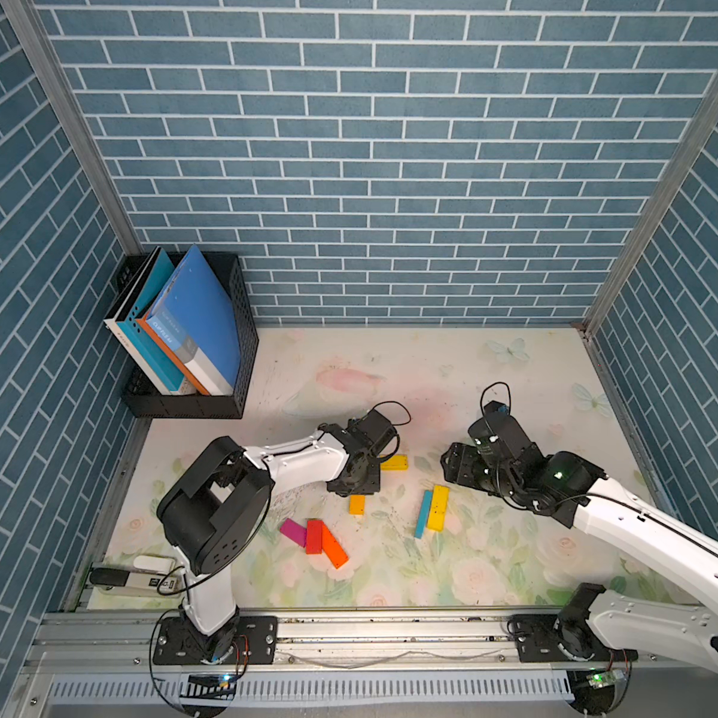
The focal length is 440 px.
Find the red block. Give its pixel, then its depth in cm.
(315, 539), 84.3 cm
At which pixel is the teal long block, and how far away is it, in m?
(425, 506), 0.878 m
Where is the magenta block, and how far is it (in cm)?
(289, 529), 87.2 cm
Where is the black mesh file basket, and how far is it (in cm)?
(142, 394), 105.3 cm
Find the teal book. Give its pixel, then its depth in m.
(123, 319), 0.814 m
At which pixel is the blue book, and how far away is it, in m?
(197, 314), 1.023 m
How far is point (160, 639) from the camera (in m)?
0.749
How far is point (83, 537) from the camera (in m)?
0.896
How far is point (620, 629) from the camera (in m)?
0.598
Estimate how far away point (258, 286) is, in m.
1.171
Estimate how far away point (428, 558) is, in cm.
84.7
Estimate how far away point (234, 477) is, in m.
0.531
